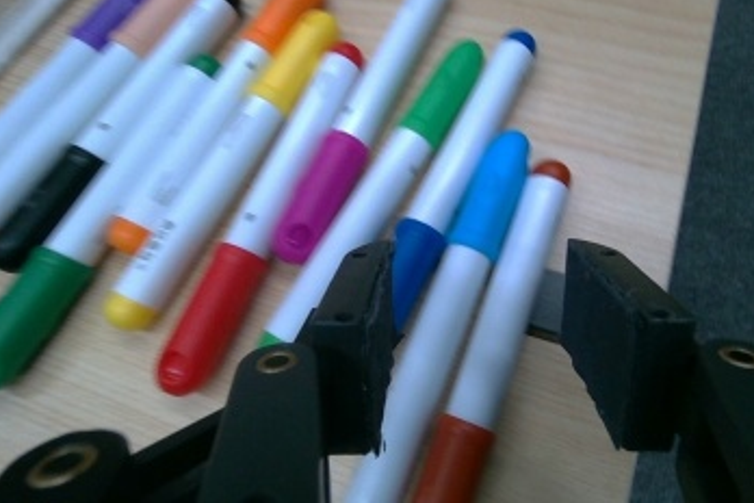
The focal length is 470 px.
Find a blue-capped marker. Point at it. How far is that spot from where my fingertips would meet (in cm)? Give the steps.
Where the fingertips would meet: pixel (476, 270), depth ≈ 11.2 cm
Blue-capped marker: pixel (421, 371), depth ≈ 13.9 cm
Forward = object depth - fingertip depth = 13.9 - 11.2 = 2.7 cm
Right of the fingertips ≈ -1.4 cm
Down from the fingertips ≈ 3.2 cm
Total distance = sqrt(forward^2 + right^2 + down^2) = sqrt(2.7^2 + (-1.4)^2 + 3.2^2) = 4.4 cm
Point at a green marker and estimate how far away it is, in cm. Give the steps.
Location: (358, 226)
Edge pixels: (358, 187), (396, 212)
Apparent span = sqrt((396 - 358)^2 + (212 - 187)^2) = 45 px
True span ≈ 1.5 cm
Depth = focal length * true span / apparent span = 470 * 1.5 / 45 = 15.7 cm
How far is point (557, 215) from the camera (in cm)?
16.0
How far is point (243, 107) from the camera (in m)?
0.170
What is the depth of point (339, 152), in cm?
16.2
